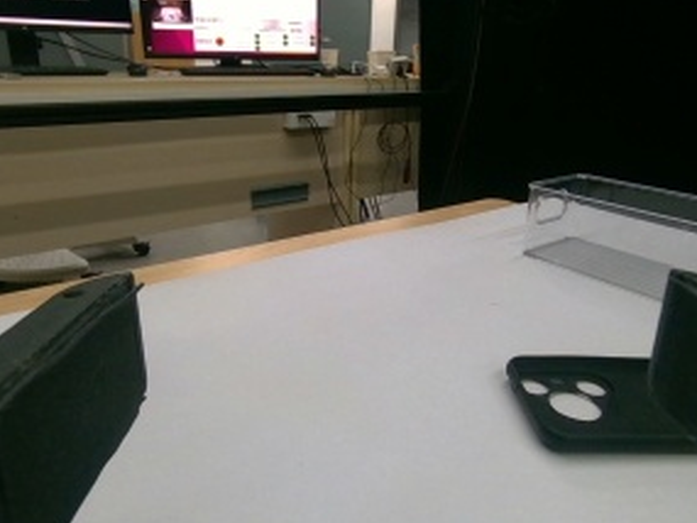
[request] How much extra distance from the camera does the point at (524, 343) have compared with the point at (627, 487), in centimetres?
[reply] That's about 12.6 cm.
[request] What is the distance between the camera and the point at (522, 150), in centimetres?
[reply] 163.6 cm or so.
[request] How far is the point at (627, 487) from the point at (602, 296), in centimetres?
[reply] It's about 23.5 cm.
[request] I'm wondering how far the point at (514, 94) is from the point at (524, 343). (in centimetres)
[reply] Approximately 134.8 cm.
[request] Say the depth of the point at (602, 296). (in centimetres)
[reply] Close to 45.7 cm.
